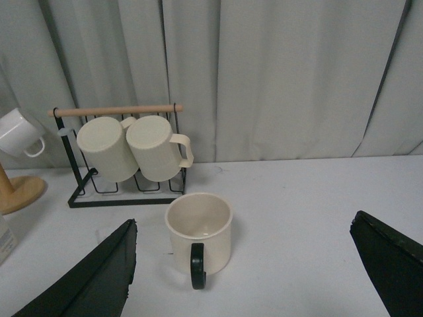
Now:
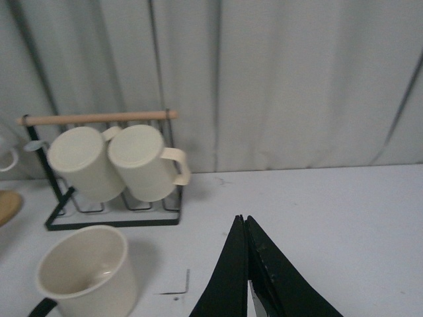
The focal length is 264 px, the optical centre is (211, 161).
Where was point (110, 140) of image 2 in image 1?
[128, 127]
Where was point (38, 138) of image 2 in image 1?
[65, 127]
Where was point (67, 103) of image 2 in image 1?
[87, 99]
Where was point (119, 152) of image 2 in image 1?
[135, 136]
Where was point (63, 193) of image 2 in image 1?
[83, 177]
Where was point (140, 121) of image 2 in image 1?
[151, 113]
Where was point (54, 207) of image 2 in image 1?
[75, 188]
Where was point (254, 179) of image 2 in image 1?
[248, 168]
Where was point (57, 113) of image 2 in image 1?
[80, 108]
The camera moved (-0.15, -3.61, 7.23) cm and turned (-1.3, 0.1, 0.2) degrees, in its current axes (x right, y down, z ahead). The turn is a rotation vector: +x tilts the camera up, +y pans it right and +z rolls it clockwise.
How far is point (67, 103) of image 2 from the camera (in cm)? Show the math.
Match in image 1: (87, 99)
Lens distortion: small
Without the rotation = (87, 99) rotated by (1.3, -0.1, -0.2) degrees = (86, 93)
Disparity in x = 86 − 67 = 19 px
Pixels from centre = 86 − 211 = -125 px
Depth = (focal length × move right − pixels from centre × move ahead) / disparity = (264 × (-0.15) − (-125) × 7.23) / 19 = (-39.6 − (-903.75)) / 19 = 864.15 / 19 = 45.5 cm
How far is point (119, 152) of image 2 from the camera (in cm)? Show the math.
Match in image 1: (135, 136)
Lens distortion: small
Without the rotation = (135, 136) rotated by (1.3, -0.1, -0.2) degrees = (134, 130)
Disparity in y = 130 − 152 = -22 px
Pixels from centre = 130 − 161 = -31 px
Depth = (focal length × move down − pixels from centre × move ahead) / disparity = (264 × (-3.61) − (-31) × 7.23) / (-22) = (-953.04 − (-224.13)) / (-22) = -728.91 / (-22) = 33.1 cm
